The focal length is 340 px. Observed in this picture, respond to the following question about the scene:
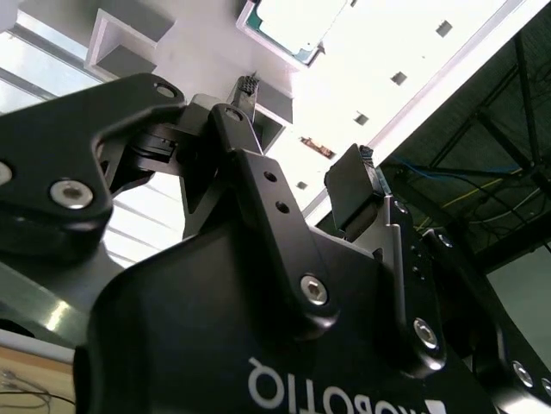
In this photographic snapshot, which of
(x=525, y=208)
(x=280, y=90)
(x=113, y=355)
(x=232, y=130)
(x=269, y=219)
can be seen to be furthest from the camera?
(x=525, y=208)

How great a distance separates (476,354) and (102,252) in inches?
4.03

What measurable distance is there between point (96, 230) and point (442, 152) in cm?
131.1

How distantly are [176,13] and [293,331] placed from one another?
0.222 meters

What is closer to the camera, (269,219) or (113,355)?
(113,355)

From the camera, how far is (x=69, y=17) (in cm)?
22.1

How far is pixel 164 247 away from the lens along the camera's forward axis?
382 millimetres

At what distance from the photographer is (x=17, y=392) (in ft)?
3.144

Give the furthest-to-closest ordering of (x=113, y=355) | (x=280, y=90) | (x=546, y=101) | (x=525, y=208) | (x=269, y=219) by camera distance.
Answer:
(x=525, y=208)
(x=546, y=101)
(x=280, y=90)
(x=269, y=219)
(x=113, y=355)

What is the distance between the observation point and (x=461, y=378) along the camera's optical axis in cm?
8.4

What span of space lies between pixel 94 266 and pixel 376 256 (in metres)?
0.078

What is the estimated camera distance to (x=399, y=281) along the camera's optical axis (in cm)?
8.8

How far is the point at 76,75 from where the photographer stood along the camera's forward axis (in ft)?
0.825

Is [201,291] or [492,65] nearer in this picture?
[201,291]

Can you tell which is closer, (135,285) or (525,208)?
(135,285)

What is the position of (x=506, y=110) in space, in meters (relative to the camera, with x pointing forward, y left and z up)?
(1.097, -0.758, 0.309)

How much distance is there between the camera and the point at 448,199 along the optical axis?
1358 millimetres

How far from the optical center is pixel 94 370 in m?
0.052

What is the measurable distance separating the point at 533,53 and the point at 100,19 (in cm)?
121.6

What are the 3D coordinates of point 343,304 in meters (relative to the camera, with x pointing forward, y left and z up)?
(0.081, -0.017, -0.023)

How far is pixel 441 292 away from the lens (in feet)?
0.370

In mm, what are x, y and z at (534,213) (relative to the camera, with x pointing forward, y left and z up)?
(1421, -1099, -32)

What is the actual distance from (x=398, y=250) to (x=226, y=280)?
0.054 metres
